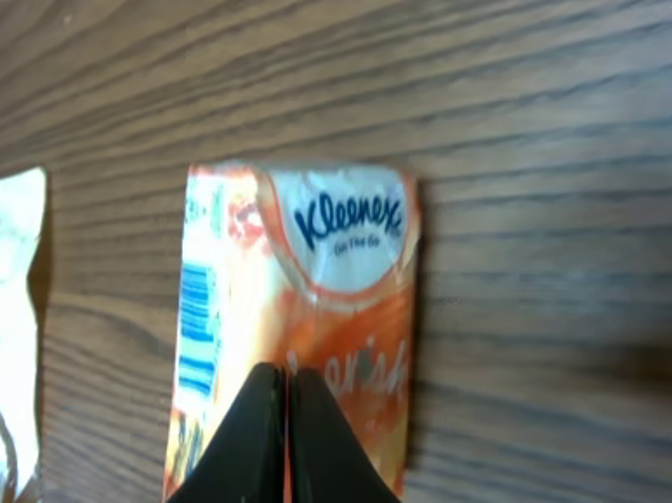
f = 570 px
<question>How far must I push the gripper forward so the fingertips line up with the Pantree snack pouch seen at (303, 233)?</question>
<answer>Estimated 0.024 metres.</answer>
